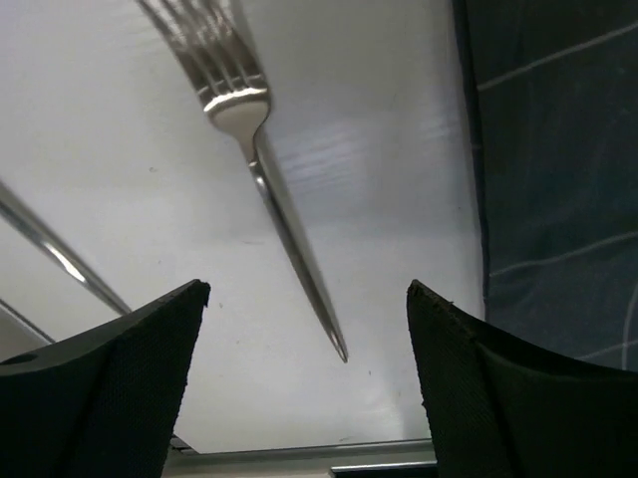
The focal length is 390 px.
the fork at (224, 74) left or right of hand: Left
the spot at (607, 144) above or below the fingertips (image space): Above
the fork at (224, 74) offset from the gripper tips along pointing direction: 2 inches
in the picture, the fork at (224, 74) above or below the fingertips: Above
